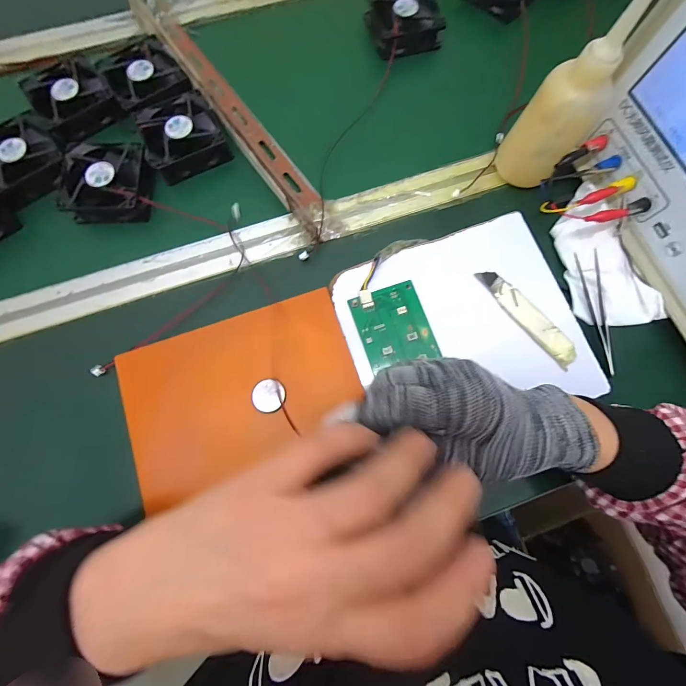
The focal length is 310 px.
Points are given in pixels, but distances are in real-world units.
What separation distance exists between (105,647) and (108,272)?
1.054 ft

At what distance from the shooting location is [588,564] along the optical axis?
2.421 feet

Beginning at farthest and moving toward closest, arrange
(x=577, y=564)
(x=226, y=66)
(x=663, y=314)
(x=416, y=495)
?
(x=577, y=564) > (x=226, y=66) > (x=663, y=314) > (x=416, y=495)

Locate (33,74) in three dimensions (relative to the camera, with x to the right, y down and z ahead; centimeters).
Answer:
(-35.2, -30.5, 35.8)

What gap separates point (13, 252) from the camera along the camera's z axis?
1.119ft

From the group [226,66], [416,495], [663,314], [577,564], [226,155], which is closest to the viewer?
[416,495]

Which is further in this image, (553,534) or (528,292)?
(553,534)

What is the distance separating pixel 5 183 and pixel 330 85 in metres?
0.429

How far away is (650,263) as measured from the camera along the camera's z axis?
30.4 centimetres

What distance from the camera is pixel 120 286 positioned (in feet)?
1.038

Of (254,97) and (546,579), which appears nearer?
(254,97)

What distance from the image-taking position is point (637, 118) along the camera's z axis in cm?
27.6

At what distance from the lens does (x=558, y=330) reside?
0.289 metres

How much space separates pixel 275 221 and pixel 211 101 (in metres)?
0.142

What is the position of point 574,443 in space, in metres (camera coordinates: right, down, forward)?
(0.140, 0.061, 0.190)

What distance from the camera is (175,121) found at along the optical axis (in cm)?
33.6

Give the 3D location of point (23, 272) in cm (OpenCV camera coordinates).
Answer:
(-36.5, -8.1, 35.9)

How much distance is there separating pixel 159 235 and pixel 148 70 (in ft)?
0.582

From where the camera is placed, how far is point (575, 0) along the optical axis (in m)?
0.412

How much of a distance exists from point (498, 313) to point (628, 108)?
0.212m

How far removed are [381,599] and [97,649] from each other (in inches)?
4.74

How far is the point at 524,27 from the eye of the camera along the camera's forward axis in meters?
0.399

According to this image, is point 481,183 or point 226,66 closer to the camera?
point 481,183
